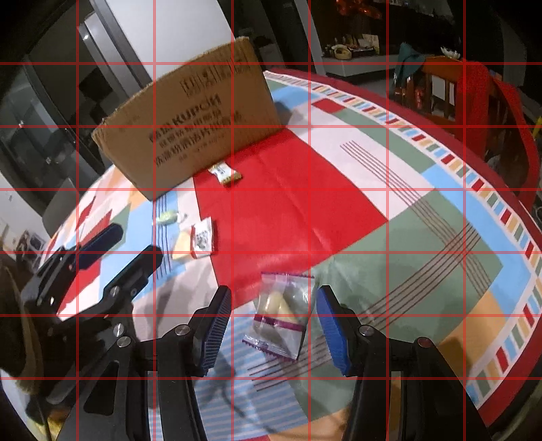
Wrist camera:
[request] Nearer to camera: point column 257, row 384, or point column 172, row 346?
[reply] point column 172, row 346
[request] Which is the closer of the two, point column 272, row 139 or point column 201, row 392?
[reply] point column 201, row 392
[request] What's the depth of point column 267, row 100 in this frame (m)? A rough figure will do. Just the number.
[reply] 0.23
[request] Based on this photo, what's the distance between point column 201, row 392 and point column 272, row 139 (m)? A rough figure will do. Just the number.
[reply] 0.31
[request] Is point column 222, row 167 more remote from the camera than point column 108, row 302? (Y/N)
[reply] Y
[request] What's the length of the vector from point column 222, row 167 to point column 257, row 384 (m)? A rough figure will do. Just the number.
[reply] 0.24
